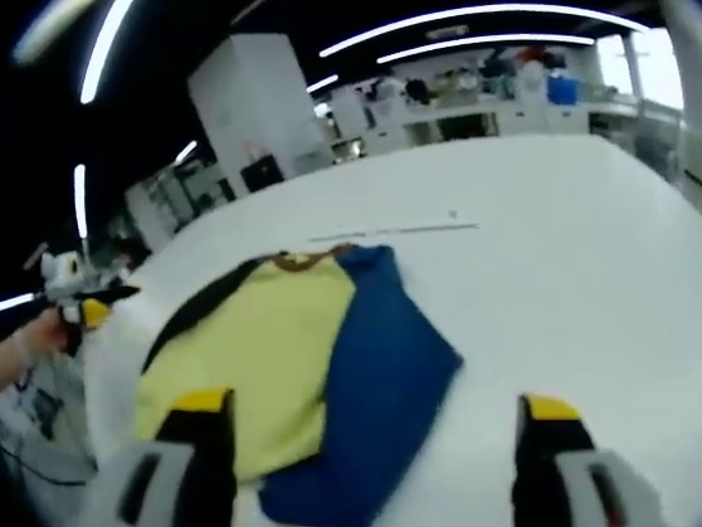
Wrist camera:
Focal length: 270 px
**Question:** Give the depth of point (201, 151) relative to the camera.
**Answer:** 2921 millimeters

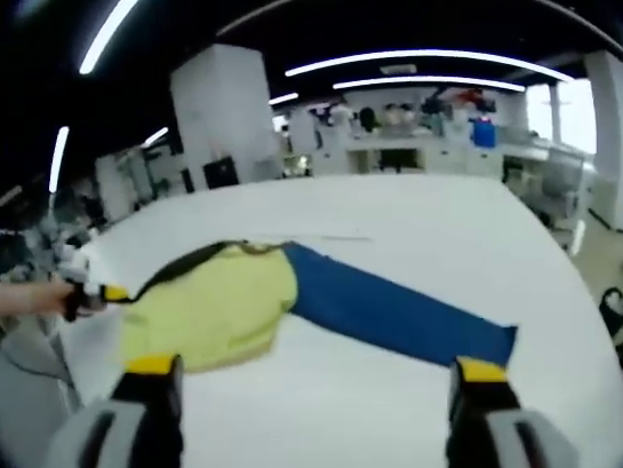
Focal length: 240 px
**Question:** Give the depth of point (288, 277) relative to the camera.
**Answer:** 414 millimeters

